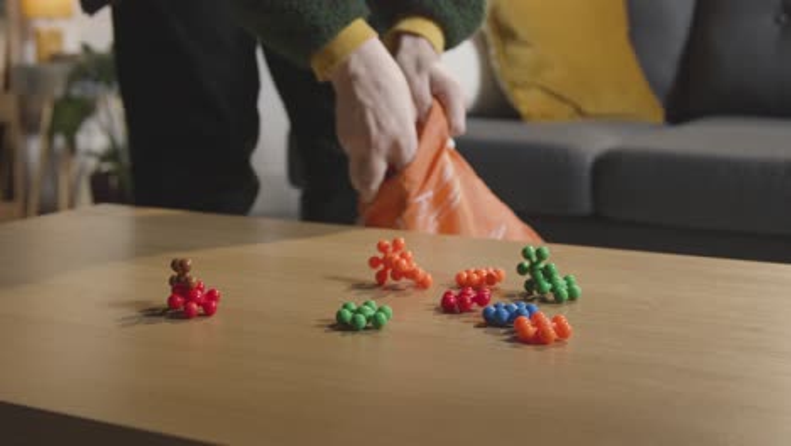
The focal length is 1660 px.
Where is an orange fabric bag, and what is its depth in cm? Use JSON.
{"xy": [443, 195], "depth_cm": 205.7}
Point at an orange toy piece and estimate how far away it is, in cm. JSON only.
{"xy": [398, 264], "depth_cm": 176.2}
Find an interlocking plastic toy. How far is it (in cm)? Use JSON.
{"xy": [546, 276], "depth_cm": 171.9}
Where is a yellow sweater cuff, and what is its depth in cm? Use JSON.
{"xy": [340, 48], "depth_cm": 201.4}
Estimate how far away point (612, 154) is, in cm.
290.0
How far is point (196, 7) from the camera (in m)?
2.494
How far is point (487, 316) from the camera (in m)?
1.625
